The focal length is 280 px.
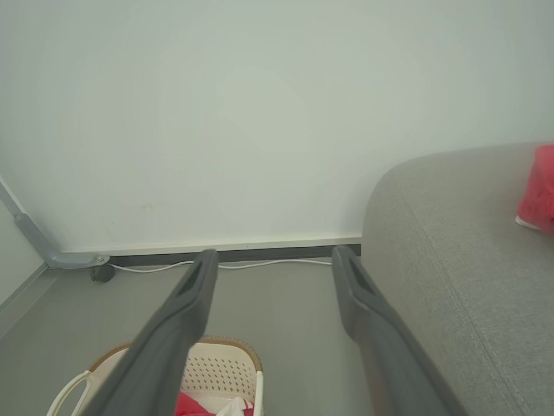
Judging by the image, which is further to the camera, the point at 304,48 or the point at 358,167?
the point at 358,167

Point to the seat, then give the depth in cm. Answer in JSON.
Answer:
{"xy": [479, 301], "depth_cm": 24.2}

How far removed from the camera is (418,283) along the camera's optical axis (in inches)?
12.21

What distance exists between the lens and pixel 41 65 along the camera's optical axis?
609 mm

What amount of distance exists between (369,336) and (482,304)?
0.229 meters

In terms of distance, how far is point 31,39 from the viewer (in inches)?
22.91

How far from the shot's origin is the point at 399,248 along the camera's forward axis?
36.9 centimetres

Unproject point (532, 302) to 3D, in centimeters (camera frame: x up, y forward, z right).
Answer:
(-7.4, 21.9, 20.2)

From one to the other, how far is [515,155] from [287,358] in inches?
20.79

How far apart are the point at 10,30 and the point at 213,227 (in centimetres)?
60.8

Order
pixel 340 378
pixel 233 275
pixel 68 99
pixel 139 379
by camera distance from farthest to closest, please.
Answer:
1. pixel 233 275
2. pixel 68 99
3. pixel 340 378
4. pixel 139 379

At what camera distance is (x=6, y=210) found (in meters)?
0.768

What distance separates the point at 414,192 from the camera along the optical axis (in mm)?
414

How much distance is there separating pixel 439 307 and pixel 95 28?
74.3cm

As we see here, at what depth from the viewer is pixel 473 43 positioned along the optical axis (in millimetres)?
530

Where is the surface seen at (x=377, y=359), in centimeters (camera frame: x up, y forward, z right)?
(-3.6, 6.6, 2.4)

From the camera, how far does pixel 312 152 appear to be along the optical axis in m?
0.672

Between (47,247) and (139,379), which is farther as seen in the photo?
(47,247)
